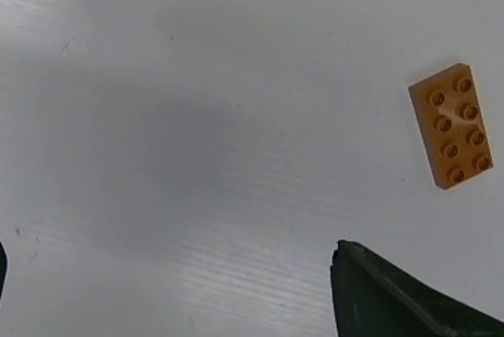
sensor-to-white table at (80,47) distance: 280 millimetres.
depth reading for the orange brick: 315 millimetres.
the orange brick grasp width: 35 millimetres.
